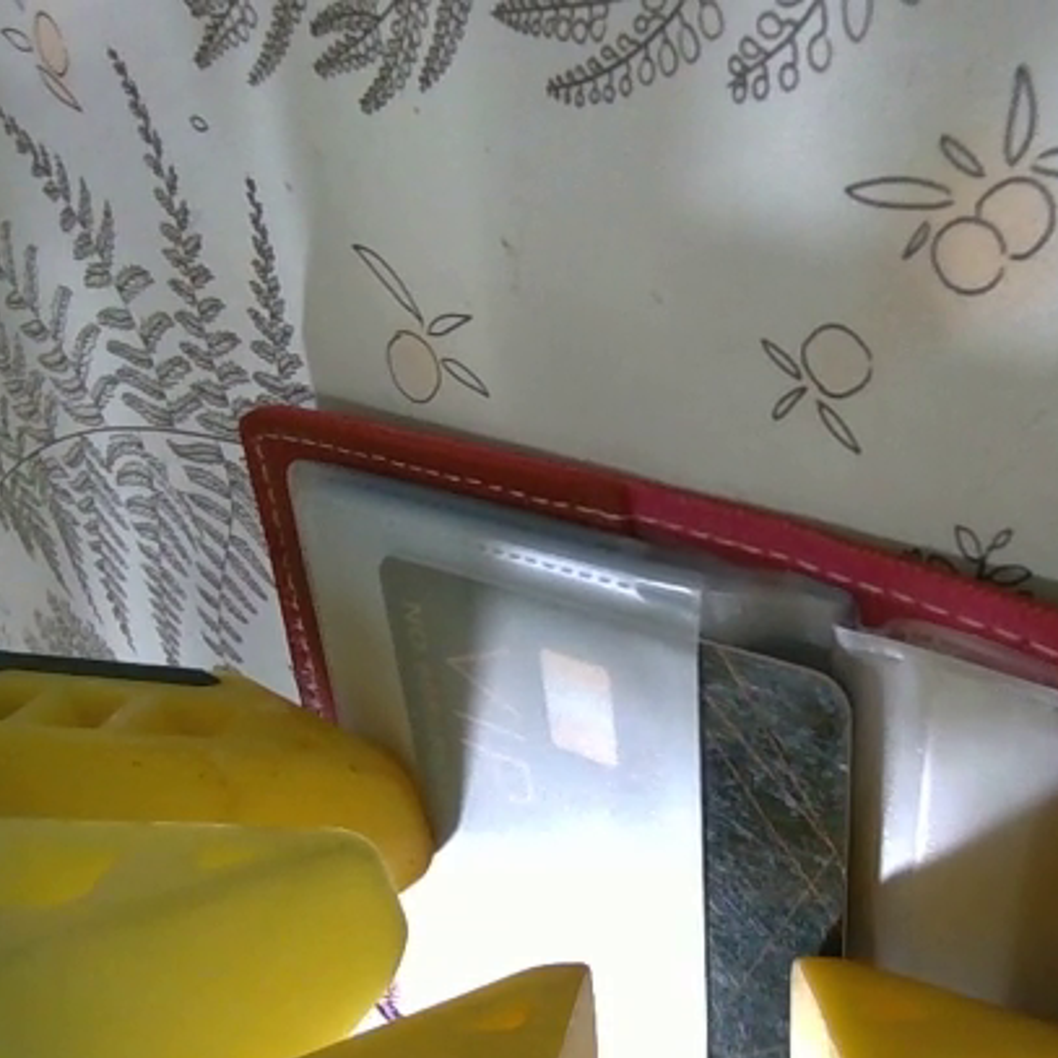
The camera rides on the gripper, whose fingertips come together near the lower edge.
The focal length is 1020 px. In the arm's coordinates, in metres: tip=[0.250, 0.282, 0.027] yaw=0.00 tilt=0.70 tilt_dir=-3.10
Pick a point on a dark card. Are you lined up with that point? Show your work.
Dark card: at (773, 781)
Where the gripper would land if lowered vertically: (755, 952)
Gap right in the image ≈ 0.002 m
Gap up in the image ≈ 0.021 m
Image right, in the arm's axes = (cos(yaw), sin(yaw)) = (cos(0.00), sin(0.00)) = (1.000, 0.000)
Image up, in the arm's axes = (-sin(yaw), cos(yaw)) = (0.000, 1.000)
Move = gap right × image right + gap up × image up = 0.002 × (1.000, 0.000) + 0.021 × (0.000, 1.000) = (0.002, 0.021) m
Target = tip + move = (0.250, 0.282) + (0.002, 0.021) = (0.252, 0.303) m
Length of the move = √(0.002² + 0.021²) = 0.021 m
Lined up (within 0.02 m)? 0.021 ≥ 0.02, so no
